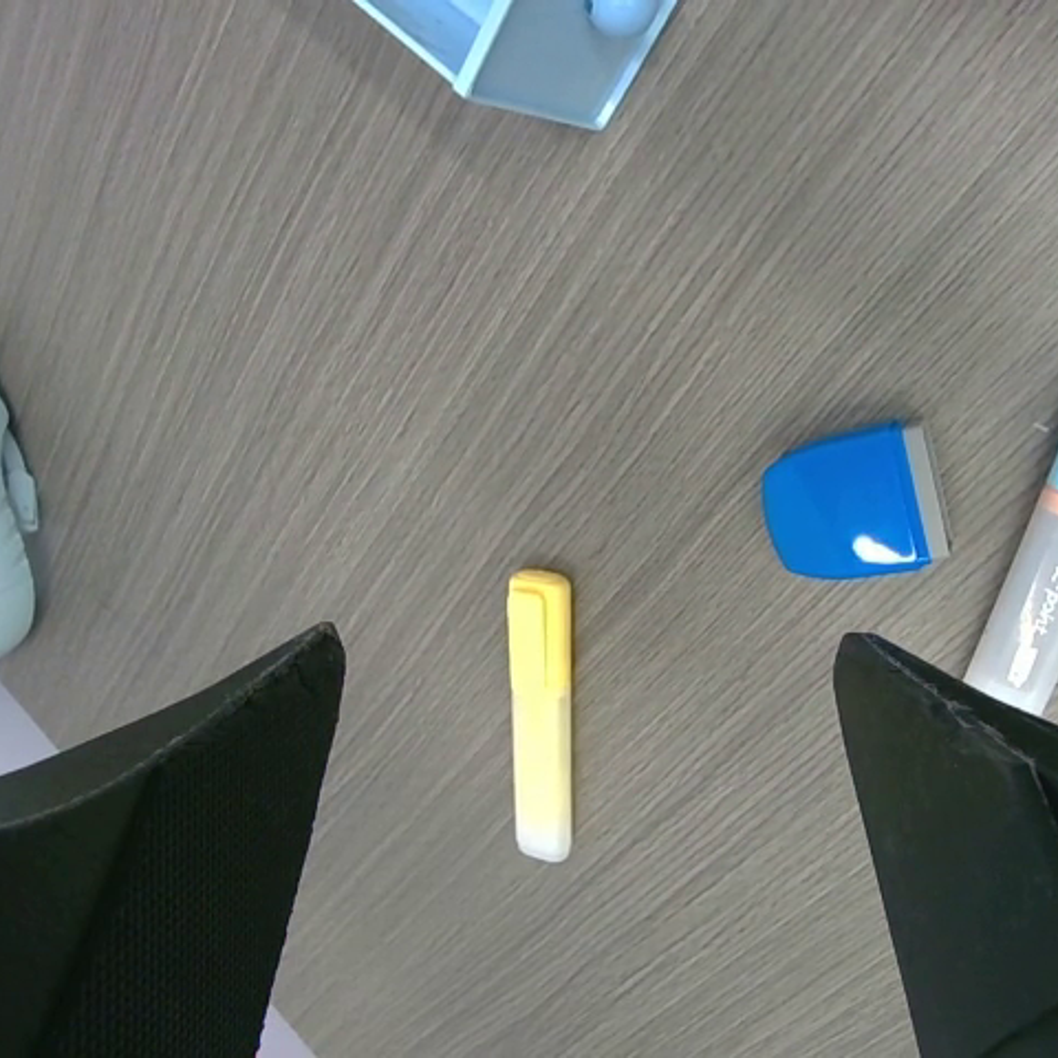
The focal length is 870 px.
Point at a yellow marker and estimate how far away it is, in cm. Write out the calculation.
Position in the image: (538, 596)
Edges: (513, 715), (570, 714)
Size in pixels = √((570 − 513)² + (715 − 714)²) = 57 px
Actual size ≈ 2.2 cm
Distance = focal length × actual size / size in pixels = 870 × 2.2 / 57 = 33.6 cm
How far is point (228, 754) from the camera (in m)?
0.10
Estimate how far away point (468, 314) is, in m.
0.31
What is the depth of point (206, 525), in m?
0.39
